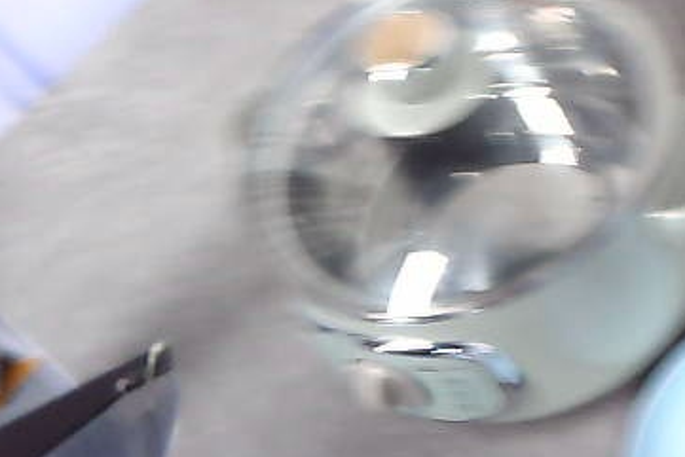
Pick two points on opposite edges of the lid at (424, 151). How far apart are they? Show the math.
Real size: about 21.8 cm
Edge pixels: (283, 249), (636, 5)
Size in the image = sqrt((636 - 283)^2 + (249 - 5)^2) = 429 px
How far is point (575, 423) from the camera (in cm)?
46.1
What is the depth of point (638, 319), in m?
0.418
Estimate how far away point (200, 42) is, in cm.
79.7
